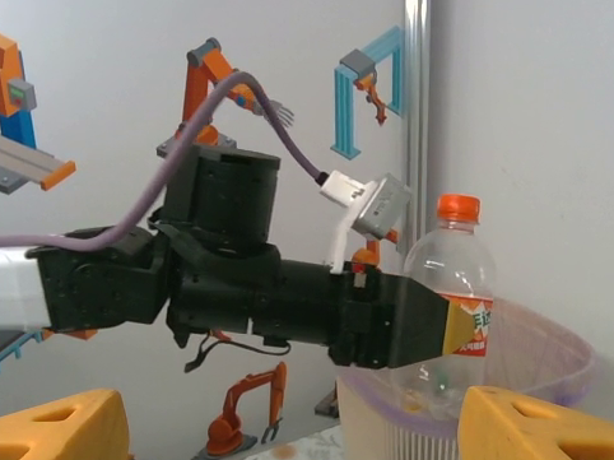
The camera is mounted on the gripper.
- Which is farther out, pixel (405, 440) or pixel (283, 13)?
- Pixel (283, 13).
- In this picture, how far from the camera is pixel (245, 331)? Use m. A rough figure will do.
- Roughly 0.34 m.
- Checking: how far is pixel (232, 315) from my camera right now? Use m. A rough figure will do.
- Roughly 0.33 m.
- Estimate how far pixel (29, 172) lies from pixel (283, 13) in the physical scene. Use m. A rough figure will do.
- Roughly 0.44 m.
- Who is nearer to the camera, pixel (528, 149) or pixel (29, 172)?
- Pixel (29, 172).
- Depth of pixel (204, 29) from the viewer? Use m. A rough figure will do.
- Roughly 0.73 m.
- Any idea how far pixel (204, 29) is from pixel (232, 315)? Use m. A rough figure will do.
- Roughly 0.54 m.
